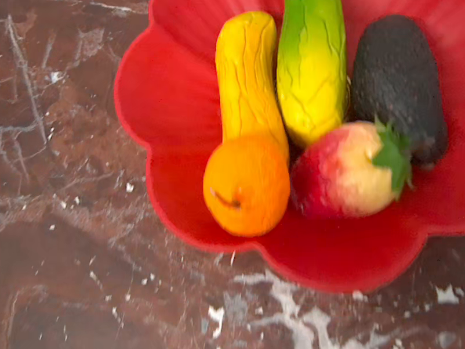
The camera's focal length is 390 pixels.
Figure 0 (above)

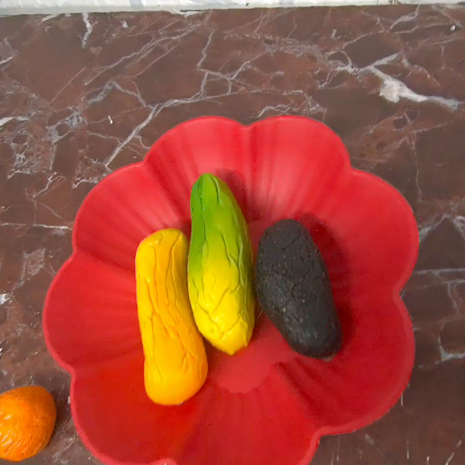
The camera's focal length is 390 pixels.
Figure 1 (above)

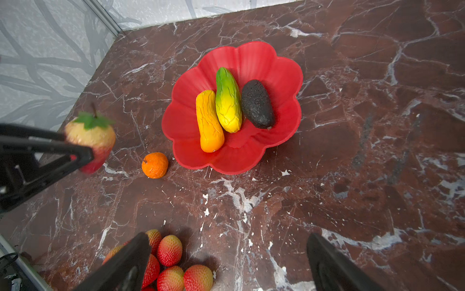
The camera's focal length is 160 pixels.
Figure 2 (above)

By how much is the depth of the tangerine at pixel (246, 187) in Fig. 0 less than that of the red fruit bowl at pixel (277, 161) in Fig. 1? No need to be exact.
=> 10 centimetres
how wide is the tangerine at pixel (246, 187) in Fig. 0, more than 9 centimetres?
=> no
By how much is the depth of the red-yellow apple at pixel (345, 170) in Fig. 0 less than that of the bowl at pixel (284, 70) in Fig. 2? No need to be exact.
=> 7 centimetres
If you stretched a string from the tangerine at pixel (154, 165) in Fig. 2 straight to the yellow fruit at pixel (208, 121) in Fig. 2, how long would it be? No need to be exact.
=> 13 centimetres
